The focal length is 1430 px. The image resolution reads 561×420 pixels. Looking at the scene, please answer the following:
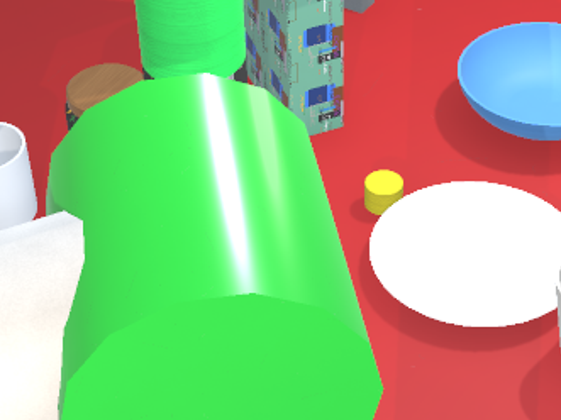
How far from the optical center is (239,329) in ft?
1.387

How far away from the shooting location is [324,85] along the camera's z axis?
1.327 metres

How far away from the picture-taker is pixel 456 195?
126.9cm

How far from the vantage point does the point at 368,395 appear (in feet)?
1.481

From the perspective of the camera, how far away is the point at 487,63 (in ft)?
4.583

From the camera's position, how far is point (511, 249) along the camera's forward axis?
4.035ft

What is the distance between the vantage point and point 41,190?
1313 millimetres

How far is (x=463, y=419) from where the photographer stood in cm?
109.9

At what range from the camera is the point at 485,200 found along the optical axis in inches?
49.82
